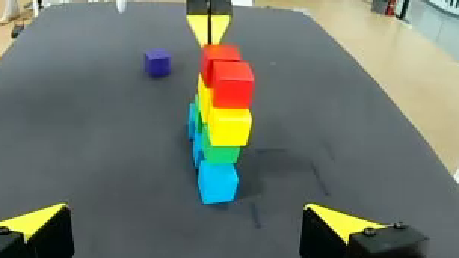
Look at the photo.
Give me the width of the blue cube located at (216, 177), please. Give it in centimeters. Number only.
3.5

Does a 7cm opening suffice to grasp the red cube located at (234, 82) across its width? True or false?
True.

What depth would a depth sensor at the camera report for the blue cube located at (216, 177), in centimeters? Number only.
27.8

